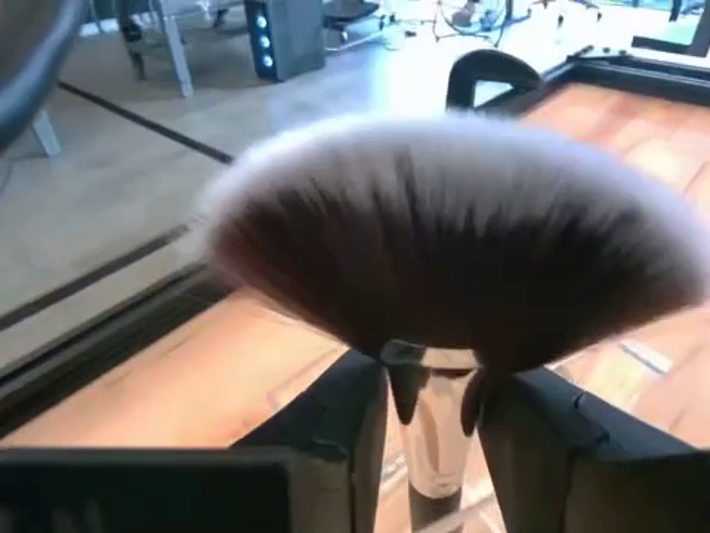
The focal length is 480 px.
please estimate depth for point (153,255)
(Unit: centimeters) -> 176.8cm
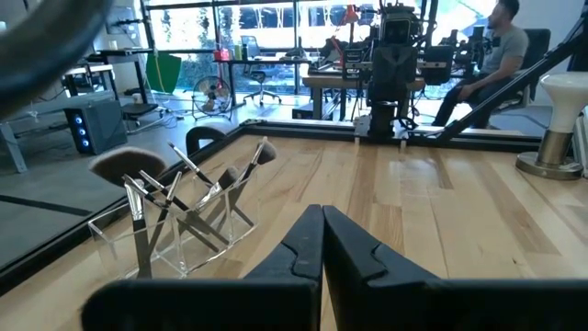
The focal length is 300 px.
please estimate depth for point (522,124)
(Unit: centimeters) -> 311.2cm
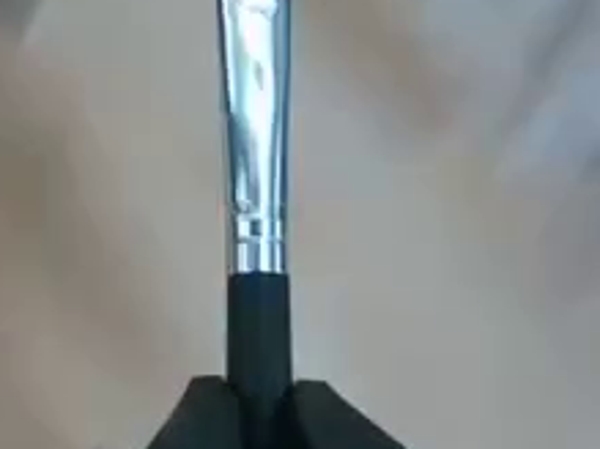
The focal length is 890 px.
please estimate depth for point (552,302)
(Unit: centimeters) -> 28.0cm
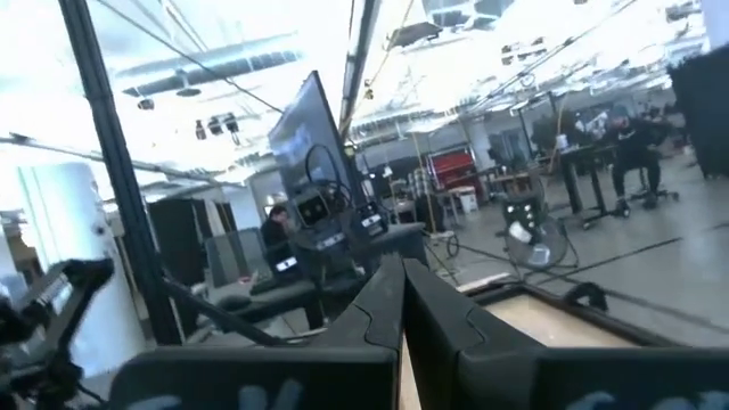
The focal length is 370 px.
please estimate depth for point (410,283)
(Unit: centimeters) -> 8.7cm
